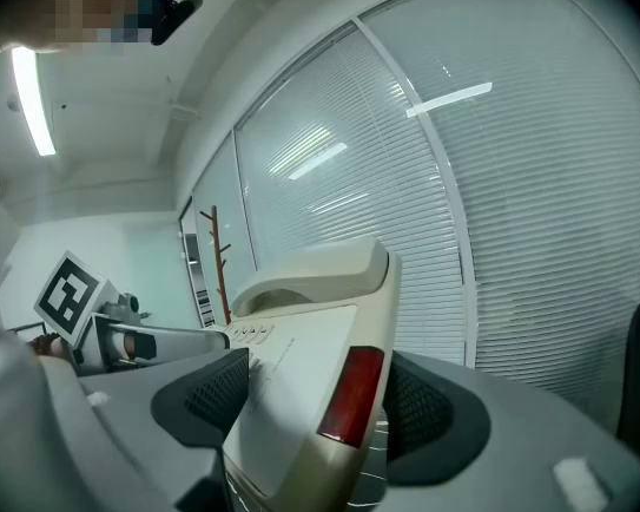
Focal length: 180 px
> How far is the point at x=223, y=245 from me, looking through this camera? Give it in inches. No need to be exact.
56 inches
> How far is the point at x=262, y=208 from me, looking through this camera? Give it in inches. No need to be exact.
42 inches
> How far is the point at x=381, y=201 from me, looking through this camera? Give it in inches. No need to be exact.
26 inches
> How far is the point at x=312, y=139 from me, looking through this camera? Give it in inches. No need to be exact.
31 inches
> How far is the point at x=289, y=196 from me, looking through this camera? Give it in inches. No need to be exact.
36 inches
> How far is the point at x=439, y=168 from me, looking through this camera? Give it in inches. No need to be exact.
20 inches
